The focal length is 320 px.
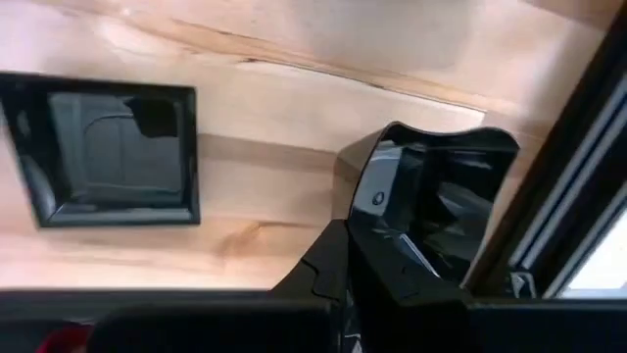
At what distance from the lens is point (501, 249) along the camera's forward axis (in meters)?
0.21

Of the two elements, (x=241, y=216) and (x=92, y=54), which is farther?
(x=241, y=216)

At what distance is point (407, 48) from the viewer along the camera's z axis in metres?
0.14

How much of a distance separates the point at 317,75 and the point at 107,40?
0.270 ft

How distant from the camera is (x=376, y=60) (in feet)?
0.47

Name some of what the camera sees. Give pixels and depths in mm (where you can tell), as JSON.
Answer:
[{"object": "square dish", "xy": [108, 147], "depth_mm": 129}, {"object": "glossy black dish", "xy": [442, 196]}, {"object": "table", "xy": [274, 108], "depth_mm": 143}]

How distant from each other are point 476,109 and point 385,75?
5.9cm

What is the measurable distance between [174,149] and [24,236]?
0.08m

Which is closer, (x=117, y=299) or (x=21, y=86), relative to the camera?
(x=21, y=86)

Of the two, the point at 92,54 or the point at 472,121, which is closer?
the point at 92,54

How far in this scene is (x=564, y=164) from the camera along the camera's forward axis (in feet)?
0.60

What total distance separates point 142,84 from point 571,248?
0.28 metres

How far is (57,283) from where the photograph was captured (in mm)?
158

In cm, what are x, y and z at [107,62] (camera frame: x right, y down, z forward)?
(-8.0, -4.4, 12.0)

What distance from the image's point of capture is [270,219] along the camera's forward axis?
0.558 feet

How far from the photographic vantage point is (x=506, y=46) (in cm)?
15.6

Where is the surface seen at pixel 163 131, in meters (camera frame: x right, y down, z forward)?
(-0.064, -0.019, 0.130)

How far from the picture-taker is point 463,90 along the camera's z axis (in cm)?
16.2
